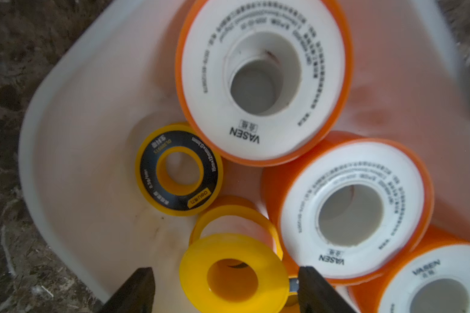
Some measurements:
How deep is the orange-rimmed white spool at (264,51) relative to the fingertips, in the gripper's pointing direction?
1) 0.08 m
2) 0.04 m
2) 0.04 m
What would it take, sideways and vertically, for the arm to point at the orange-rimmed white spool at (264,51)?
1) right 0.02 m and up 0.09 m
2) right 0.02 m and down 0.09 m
1) right 0.02 m and up 0.09 m
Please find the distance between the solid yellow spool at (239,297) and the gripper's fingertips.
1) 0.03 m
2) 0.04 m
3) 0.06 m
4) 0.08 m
1) 0.03 m
